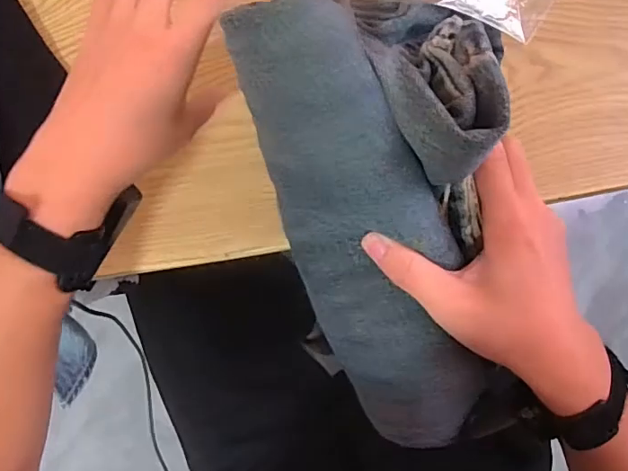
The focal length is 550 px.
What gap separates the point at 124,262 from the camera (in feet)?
1.32

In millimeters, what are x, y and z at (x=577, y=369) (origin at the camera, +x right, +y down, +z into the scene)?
(146, 76, 276)

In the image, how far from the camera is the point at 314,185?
27.2 centimetres

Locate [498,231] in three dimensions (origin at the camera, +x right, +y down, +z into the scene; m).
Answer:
(0.095, -0.002, 0.273)

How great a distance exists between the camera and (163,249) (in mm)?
399

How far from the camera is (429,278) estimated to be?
0.28 meters

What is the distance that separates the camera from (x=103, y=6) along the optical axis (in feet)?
0.91

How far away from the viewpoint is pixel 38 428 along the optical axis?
0.29 m

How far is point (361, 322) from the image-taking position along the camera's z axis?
0.32 metres

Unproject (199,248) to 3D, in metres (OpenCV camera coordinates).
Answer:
(-0.083, 0.010, 0.397)

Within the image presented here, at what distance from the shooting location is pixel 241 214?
394 millimetres

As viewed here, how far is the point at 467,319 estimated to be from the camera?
0.908 ft

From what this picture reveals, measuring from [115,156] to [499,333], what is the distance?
0.22 meters

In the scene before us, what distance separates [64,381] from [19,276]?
0.31 metres
